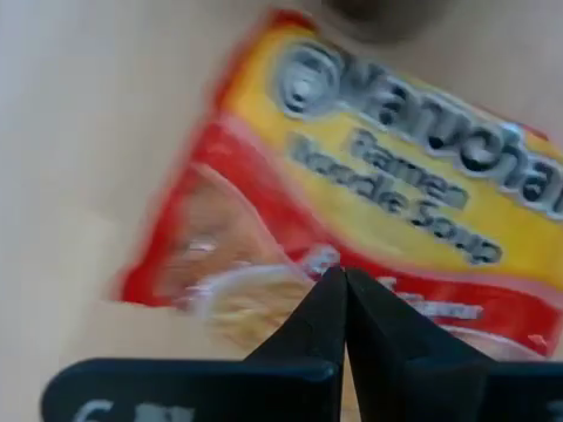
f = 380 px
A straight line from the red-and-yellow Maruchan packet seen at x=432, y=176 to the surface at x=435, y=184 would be 0.1 inches long.
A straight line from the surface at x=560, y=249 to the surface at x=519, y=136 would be 1.6 inches long.
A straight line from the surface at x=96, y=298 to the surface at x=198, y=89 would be 4.2 inches long.
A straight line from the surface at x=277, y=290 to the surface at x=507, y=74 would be 4.4 inches long.
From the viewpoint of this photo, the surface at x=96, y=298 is 7.1 inches away.
